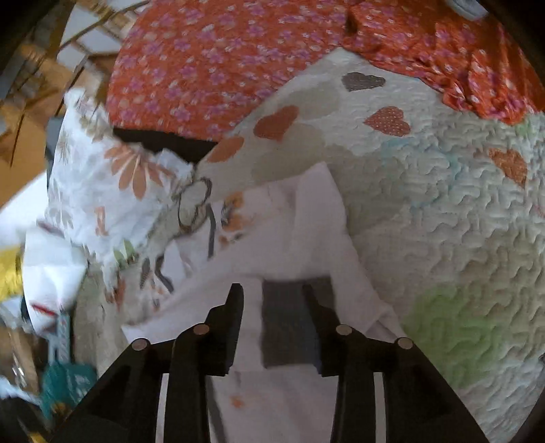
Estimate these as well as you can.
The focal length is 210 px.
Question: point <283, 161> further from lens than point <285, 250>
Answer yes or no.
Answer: Yes.

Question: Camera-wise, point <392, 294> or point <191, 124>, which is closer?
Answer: Point <392, 294>.

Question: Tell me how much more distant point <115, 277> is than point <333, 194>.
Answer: 10.1 inches.

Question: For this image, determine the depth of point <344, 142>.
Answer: 9.2 inches.

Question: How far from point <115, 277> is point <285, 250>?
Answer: 20.8 inches.

